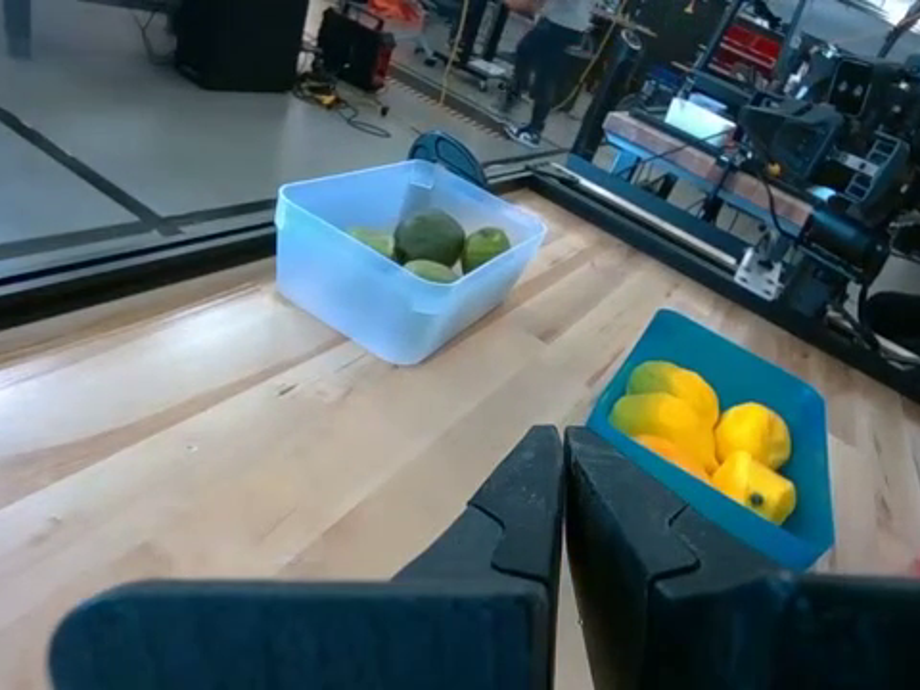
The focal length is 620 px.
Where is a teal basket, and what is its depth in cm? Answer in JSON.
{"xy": [746, 380], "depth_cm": 43.4}
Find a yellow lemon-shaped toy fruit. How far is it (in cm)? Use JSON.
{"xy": [656, 376], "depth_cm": 39.8}
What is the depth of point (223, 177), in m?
2.539
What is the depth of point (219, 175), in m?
2.541
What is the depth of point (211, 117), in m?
3.004
